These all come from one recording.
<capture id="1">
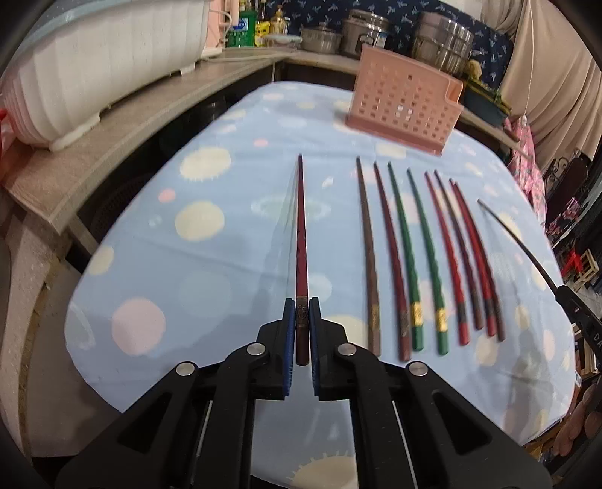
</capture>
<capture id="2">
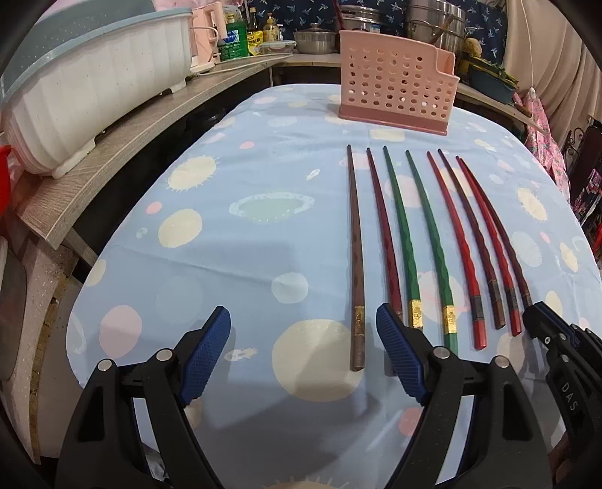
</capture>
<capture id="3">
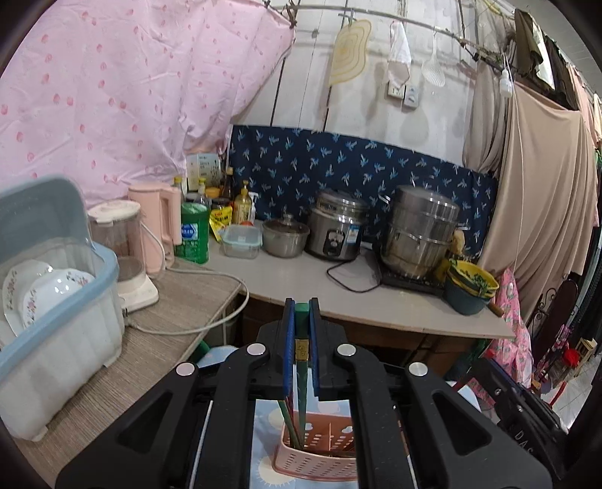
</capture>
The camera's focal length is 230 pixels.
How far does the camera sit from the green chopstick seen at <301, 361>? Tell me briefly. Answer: 11.2 cm or so.
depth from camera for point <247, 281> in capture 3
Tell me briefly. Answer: Estimated at 69.9 cm.
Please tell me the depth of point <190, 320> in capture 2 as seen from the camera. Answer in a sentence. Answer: Its depth is about 13.8 cm.
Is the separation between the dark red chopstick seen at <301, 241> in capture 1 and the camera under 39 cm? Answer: yes
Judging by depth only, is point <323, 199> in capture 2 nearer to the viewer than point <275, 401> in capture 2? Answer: no
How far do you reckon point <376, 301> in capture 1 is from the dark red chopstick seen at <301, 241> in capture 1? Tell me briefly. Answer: Around 7.4 cm.
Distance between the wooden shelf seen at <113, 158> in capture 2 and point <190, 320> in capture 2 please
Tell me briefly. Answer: Roughly 19.7 cm in a straight line.
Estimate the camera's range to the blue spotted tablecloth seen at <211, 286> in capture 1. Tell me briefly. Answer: Depth: 16.2 cm.
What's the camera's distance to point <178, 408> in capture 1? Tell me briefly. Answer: Maybe 4.2 cm.
